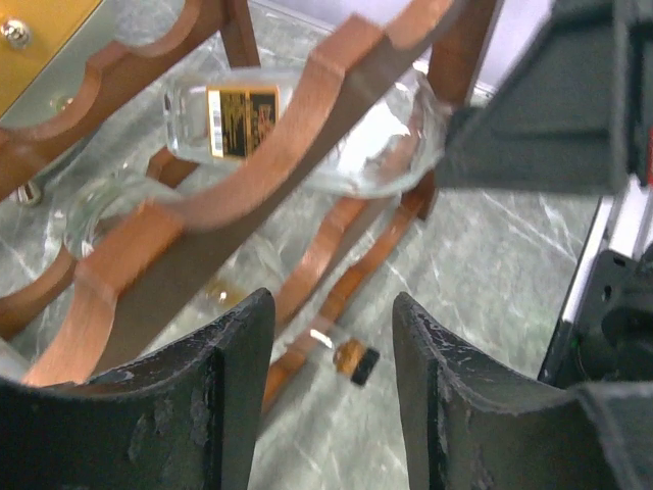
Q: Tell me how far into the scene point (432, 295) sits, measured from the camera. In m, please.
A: 0.379 m.
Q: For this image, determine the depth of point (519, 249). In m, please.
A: 0.394 m.
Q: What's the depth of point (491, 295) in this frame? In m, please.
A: 0.376 m.
